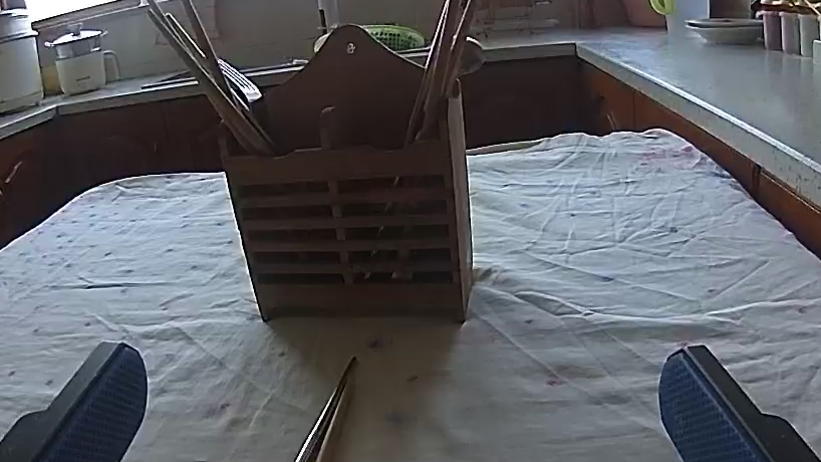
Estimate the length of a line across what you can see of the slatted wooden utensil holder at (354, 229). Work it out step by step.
Actual size ~ 19.5 cm
Opposite edges: (339, 28), (351, 314)
Size in the image = sqrt((351 - 339)**2 + (314 - 28)**2) = 286 px
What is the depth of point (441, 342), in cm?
36.2
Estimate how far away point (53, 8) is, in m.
2.28
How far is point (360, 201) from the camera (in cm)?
37.6
